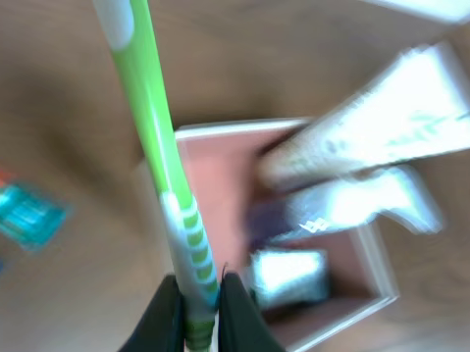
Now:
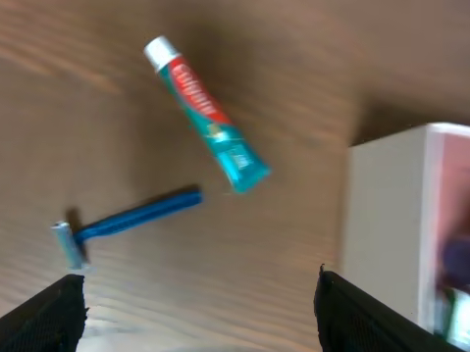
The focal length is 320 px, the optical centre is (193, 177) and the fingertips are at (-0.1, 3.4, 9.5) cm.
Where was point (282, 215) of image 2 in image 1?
[94, 249]
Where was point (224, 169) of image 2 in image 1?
[7, 235]
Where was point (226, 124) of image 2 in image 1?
[2, 184]
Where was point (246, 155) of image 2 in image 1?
[34, 209]
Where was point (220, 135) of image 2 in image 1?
out of view
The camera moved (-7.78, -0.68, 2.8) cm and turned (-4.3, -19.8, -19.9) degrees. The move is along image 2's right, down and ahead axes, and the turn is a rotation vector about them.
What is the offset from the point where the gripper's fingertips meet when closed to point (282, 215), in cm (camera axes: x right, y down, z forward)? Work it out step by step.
Match in image 1: (94, 249)
Lens distortion: small
With the camera's turn undone = (94, 249) rotated by (4.3, 19.8, 19.9) degrees = (193, 204)
Disparity in x = 193 - 282 = -89 px
Pixels from centre = 193 - 193 = 0 px
Depth = (focal length · move right - pixels from centre · move ahead) / disparity = (320 · (-7.78) - 0 · 2.8) / (-89) = (-2489.6 - 0) / (-89) = -2489.6 / (-89) = 28.0 cm
Right of the camera = (x - centre x) · depth / focal length = (282 - 193) · 28.0 / 320 = 7.8 cm
Down from the camera = (y - centre y) · depth / focal length = (215 - 177) · 28.0 / 320 = 3.3 cm
Offset = (right, down, depth) - fingertips = (7.8, 3.3, 28.0) - (-0.1, 3.4, 9.5) = (7.9, -0.1, 18.5) cm
Is that point where the fingertips would close? no
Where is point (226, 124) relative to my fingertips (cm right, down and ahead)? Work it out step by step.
Match in image 1: (2, 184)
Lens distortion: small
With the camera's turn undone = (2, 184) rotated by (4.3, 19.8, 19.9) degrees = (139, 121)
Disparity in x = 139 - 226 = -87 px
Pixels from centre = 139 - 193 = -54 px
Depth = (focal length · move right - pixels from centre · move ahead) / disparity = (320 · (-7.78) - (-54) · 2.8) / (-87) = (-2489.6 - (-151.2)) / (-87) = -2338.4 / (-87) = 26.9 cm
Right of the camera = (x - centre x) · depth / focal length = (226 - 193) · 26.9 / 320 = 2.8 cm
Down from the camera = (y - centre y) · depth / focal length = (124 - 177) · 26.9 / 320 = -4.5 cm
Offset = (right, down, depth) - fingertips = (2.8, -4.5, 26.9) - (-0.1, 3.4, 9.5) = (2.9, -7.9, 17.4) cm
Is that point where the fingertips would close? no
